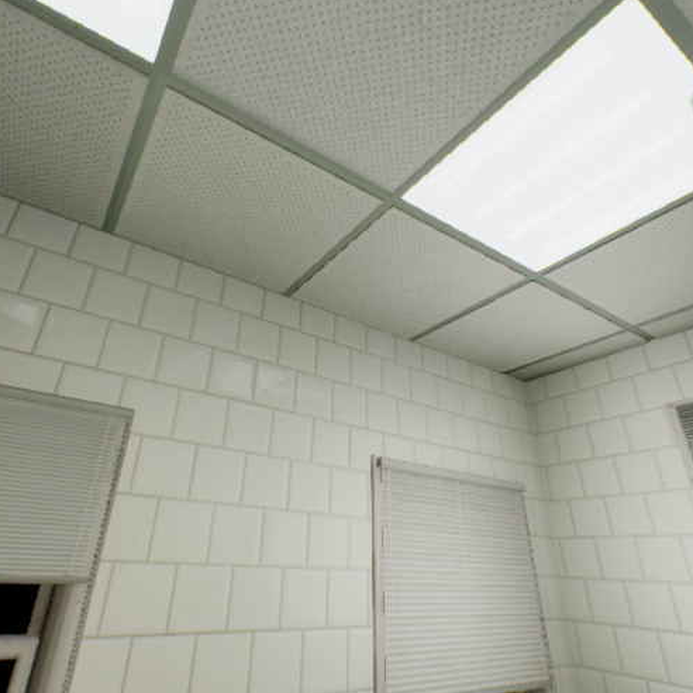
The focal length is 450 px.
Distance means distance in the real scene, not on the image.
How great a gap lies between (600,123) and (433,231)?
29.9 inches

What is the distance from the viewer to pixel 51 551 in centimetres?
161

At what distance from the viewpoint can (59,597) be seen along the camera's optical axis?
1.69m

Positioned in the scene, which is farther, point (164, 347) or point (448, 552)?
point (448, 552)

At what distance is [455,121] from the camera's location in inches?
63.3

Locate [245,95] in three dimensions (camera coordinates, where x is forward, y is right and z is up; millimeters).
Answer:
(1504, -348, 864)

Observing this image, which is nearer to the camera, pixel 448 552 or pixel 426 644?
pixel 426 644

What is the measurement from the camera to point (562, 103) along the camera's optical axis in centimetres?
155

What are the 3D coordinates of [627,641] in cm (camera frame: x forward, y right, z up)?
(286, 168, -177)

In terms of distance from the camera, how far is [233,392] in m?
2.29

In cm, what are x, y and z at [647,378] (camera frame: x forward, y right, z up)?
(313, 200, -21)

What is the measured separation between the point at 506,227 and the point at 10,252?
223 cm

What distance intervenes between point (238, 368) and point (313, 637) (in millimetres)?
1316

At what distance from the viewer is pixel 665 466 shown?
9.60ft

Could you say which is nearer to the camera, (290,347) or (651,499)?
(290,347)

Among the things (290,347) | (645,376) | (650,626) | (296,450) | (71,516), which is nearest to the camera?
(71,516)

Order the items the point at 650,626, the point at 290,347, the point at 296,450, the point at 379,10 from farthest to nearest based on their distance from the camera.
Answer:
the point at 650,626 > the point at 290,347 > the point at 296,450 > the point at 379,10

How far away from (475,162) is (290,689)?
233 cm

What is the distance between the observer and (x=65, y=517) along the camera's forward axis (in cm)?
167

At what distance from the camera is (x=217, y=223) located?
6.86 ft

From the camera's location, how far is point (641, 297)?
8.74 ft

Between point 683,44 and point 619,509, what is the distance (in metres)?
2.70

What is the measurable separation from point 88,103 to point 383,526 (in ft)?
7.76
